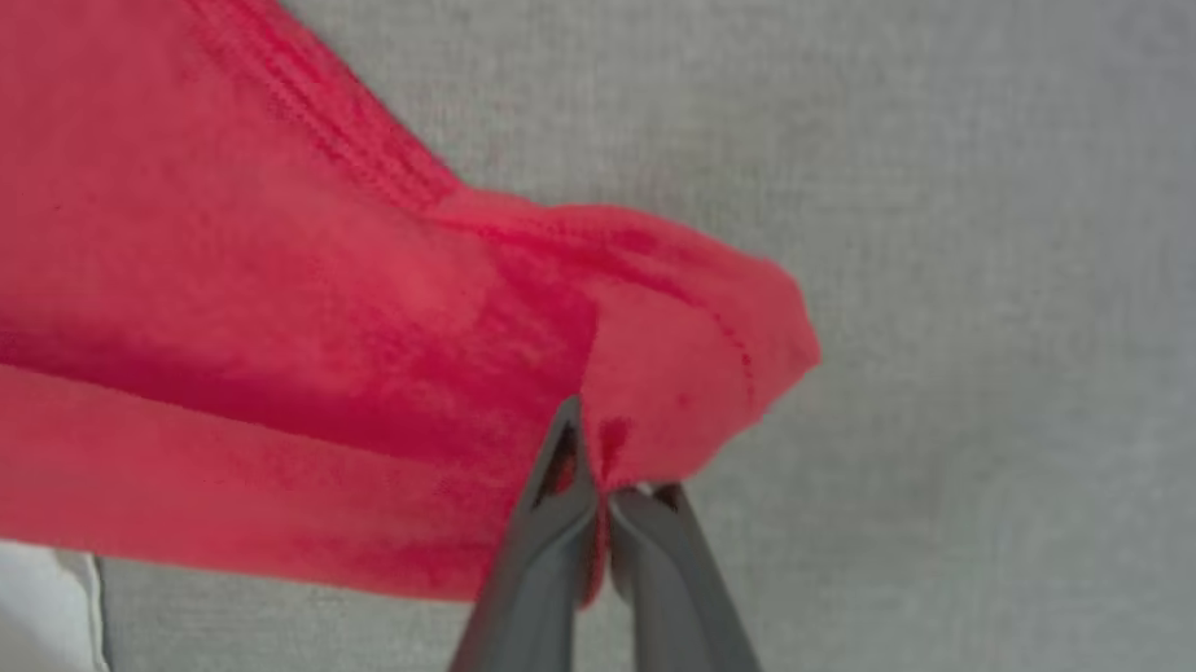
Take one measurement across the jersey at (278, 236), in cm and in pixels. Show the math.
Real size: about 13.6 cm
Edges: (232, 571), (308, 30)
Size in pixels = sqrt((308 - 232)^2 + (571 - 30)^2) = 546 px
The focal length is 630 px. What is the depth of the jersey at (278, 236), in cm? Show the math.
Distance from the camera = focal length * real size / size in pixels = 630 * 13.6 / 546 = 15.7 cm
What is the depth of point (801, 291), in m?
0.160
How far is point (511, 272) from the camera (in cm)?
15.1
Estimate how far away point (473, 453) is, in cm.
16.2
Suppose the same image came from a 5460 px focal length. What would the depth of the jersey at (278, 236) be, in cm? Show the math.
Distance from the camera = focal length * real size / size in pixels = 5460 * 13.6 / 546 = 136.0 cm
